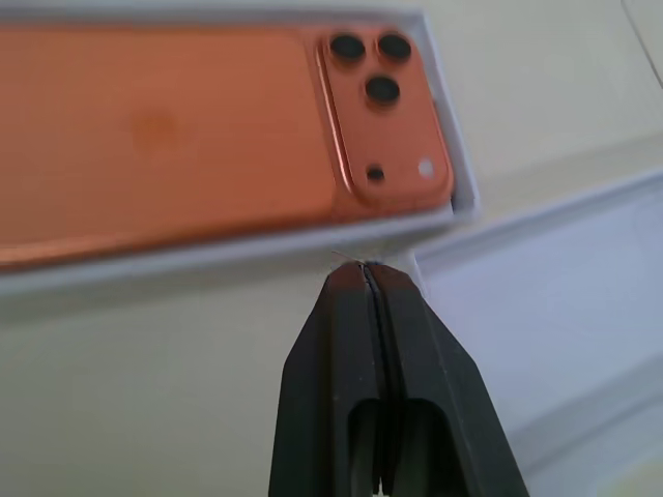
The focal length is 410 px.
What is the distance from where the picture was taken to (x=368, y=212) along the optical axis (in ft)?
0.510

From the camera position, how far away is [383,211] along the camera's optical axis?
0.518 ft

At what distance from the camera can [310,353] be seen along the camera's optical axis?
6.7 centimetres

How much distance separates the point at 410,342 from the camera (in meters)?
0.066

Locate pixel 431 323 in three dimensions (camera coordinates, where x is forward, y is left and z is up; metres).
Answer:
(0.069, -0.018, -0.013)

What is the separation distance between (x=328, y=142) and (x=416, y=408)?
0.388 ft

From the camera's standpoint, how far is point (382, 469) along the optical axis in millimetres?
63

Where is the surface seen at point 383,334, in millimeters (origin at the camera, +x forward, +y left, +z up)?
(68, -10, -15)

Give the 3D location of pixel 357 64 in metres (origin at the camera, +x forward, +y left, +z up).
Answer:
(0.167, -0.013, 0.076)

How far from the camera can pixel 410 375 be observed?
0.061 metres

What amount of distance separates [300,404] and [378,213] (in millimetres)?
107

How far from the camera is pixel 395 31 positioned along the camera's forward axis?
0.576 feet

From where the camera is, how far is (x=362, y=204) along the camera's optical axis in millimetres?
155

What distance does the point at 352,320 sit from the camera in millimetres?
69
